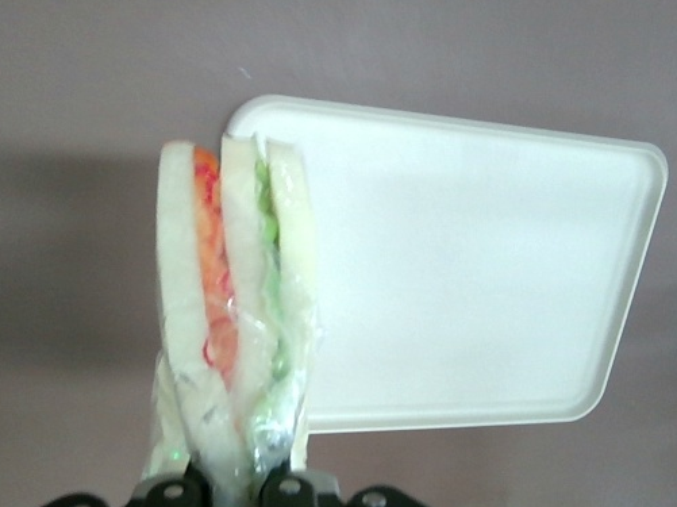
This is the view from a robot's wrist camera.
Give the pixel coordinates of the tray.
(464, 277)

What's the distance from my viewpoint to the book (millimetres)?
No book visible.

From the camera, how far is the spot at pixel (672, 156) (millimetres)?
475 millimeters.

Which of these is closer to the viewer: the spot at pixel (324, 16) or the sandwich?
The sandwich.

